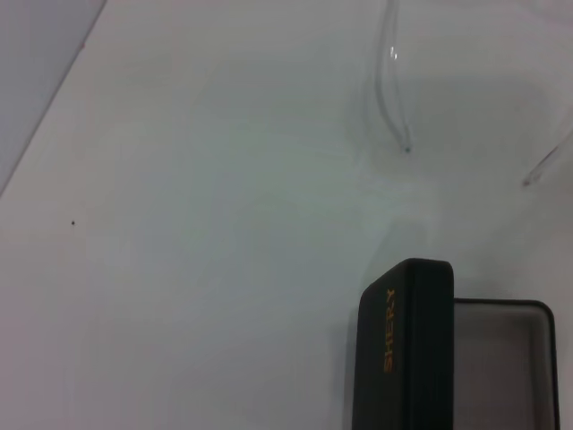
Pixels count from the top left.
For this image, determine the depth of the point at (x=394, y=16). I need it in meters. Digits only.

0.330

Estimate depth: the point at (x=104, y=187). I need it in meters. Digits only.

0.352

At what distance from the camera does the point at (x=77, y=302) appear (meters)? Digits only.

0.325

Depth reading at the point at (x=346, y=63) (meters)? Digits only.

0.329

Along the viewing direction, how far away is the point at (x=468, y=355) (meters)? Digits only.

0.246

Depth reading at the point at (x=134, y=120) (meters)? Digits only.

0.365

